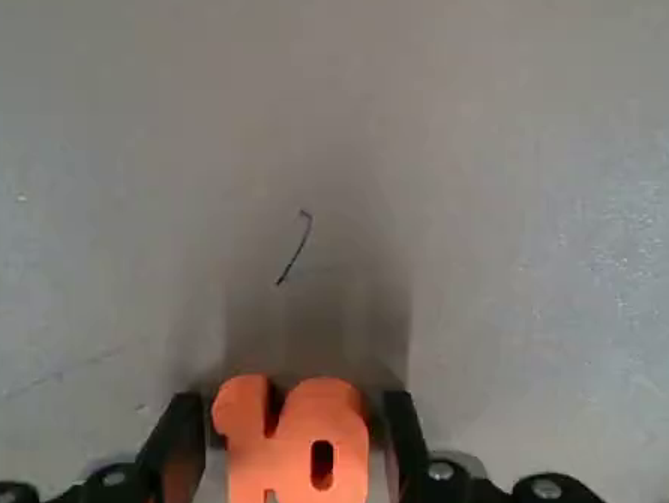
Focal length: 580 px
Question: Find the distance between pixel (x=264, y=383) and the camera. (Unit: mm) No need to be exact.
Answer: around 152 mm

Question: Guess how far pixel (x=212, y=277) is from the lens. (Unit: mm) No need to be exact.
Answer: around 149 mm

Question: Depth to pixel (x=434, y=161), please. (Unit: mm) No need to be exact.
Answer: around 140 mm

Question: Which is closer to the camera if you compare pixel (x=471, y=59) and pixel (x=555, y=368)?
Answer: pixel (x=471, y=59)

Question: Can you tell how far pixel (x=332, y=266) is from the camera (mm)? No need to be exact.
Answer: around 148 mm

Question: What distance is pixel (x=77, y=331) from the camera at (mm)? No need to be exact.
Answer: around 154 mm

